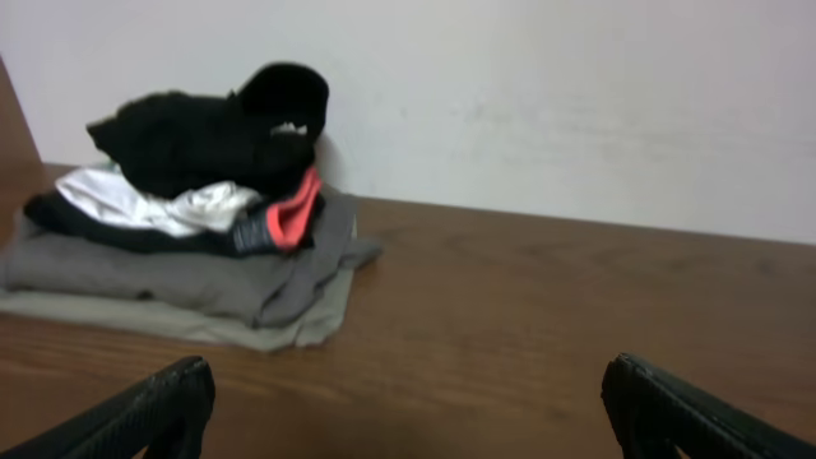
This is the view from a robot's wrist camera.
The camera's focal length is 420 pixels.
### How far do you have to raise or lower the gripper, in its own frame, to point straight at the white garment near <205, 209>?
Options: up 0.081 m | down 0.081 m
down 0.081 m

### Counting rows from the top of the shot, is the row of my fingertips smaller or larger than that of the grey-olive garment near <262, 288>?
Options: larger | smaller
larger

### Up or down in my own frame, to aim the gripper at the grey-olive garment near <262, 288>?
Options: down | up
down

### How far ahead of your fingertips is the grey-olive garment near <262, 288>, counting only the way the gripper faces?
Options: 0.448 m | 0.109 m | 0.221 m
0.221 m

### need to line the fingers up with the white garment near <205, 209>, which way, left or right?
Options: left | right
left

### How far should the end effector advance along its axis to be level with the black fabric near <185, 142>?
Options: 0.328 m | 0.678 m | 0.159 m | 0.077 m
0.328 m

